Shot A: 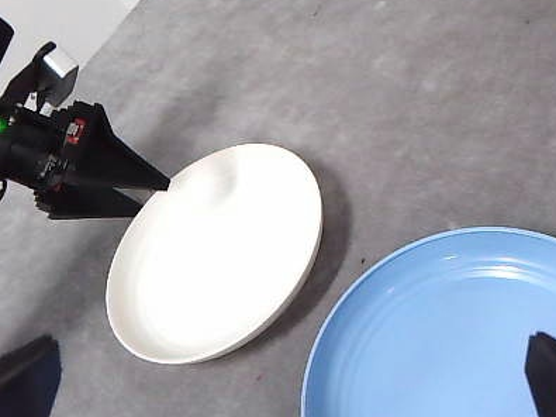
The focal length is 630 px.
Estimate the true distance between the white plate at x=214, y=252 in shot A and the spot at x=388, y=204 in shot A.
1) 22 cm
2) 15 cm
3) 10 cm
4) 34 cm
2
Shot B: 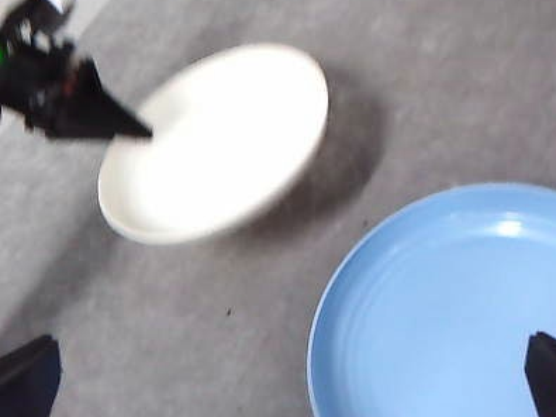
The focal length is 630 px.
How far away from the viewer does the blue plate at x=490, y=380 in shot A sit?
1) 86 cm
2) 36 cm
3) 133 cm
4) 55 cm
2
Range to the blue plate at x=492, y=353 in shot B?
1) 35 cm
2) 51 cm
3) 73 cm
1
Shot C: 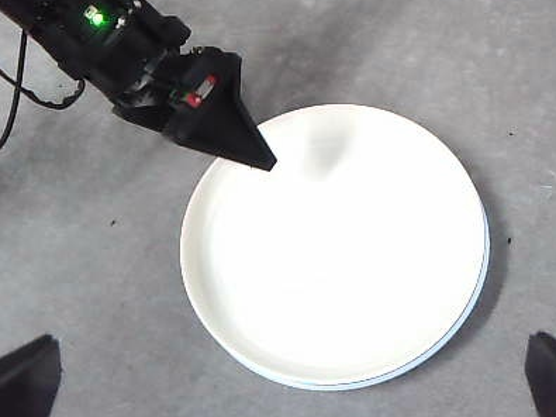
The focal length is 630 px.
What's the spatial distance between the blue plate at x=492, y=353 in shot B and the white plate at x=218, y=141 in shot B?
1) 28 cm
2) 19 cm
1
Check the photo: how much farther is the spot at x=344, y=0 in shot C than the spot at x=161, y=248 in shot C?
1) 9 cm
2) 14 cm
1
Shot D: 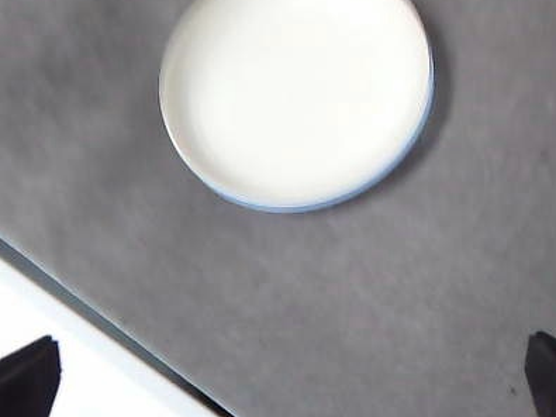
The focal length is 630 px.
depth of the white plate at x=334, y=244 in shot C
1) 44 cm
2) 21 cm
1
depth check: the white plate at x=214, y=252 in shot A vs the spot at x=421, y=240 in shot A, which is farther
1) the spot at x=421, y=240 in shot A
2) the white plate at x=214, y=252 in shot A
2
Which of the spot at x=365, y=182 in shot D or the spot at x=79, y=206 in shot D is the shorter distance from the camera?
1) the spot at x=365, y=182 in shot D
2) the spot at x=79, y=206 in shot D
1
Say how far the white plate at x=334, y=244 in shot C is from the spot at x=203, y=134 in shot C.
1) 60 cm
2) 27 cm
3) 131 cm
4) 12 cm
4
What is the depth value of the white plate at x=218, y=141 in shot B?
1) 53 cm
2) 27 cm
1
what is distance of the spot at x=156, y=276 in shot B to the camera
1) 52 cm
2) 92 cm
1
